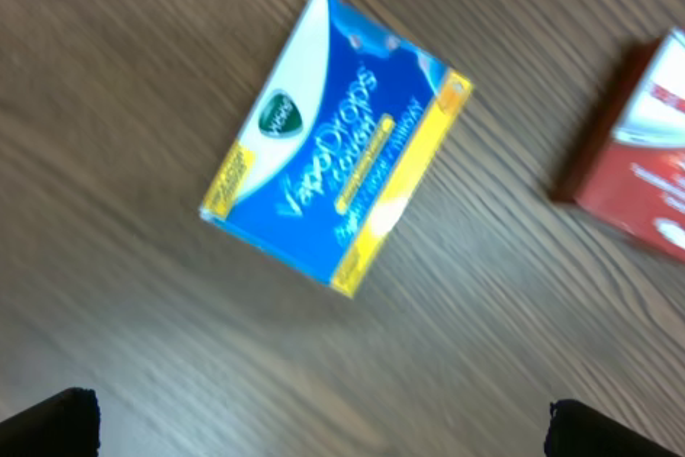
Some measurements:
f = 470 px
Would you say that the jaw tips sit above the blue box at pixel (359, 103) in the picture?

No.

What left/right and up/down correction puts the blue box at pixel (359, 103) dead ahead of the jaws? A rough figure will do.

Right 2 centimetres, up 4 centimetres.

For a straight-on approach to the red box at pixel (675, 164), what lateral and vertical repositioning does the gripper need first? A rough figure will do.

Right 16 centimetres, up 1 centimetre.

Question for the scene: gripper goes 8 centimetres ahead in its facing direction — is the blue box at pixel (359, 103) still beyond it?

Yes.

